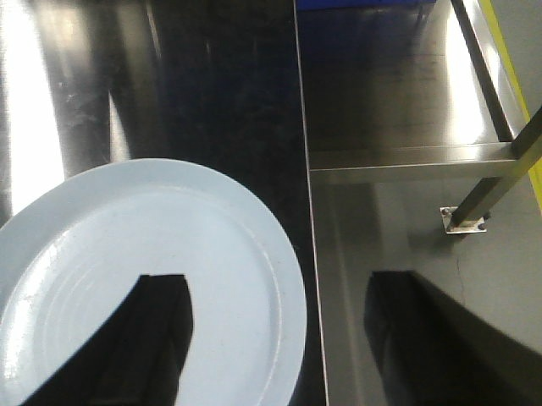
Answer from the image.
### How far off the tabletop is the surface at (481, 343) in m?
0.151

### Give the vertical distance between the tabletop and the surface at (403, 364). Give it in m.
0.147

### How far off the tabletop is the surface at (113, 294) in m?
0.000

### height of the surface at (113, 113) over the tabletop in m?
0.000

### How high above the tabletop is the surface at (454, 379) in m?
0.154

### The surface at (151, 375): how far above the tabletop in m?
0.153

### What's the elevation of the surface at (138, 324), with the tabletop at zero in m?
0.145

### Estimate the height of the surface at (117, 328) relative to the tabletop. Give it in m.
0.146

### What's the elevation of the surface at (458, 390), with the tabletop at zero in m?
0.156

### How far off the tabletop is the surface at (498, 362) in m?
0.155

